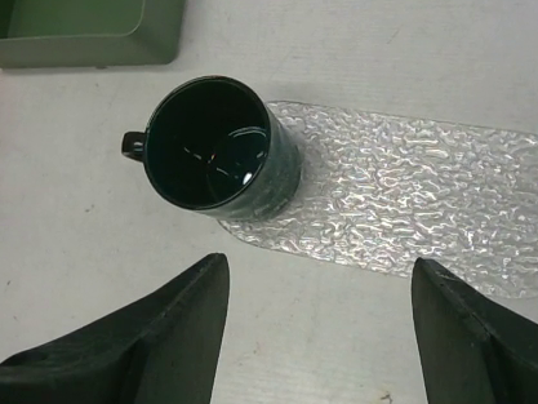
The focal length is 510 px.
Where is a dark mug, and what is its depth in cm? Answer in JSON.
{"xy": [217, 154], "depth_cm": 40.4}
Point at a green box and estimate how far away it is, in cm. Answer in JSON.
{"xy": [114, 12], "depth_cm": 46.4}
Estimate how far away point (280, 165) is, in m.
0.334
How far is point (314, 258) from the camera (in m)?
0.382
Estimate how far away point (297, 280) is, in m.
0.383
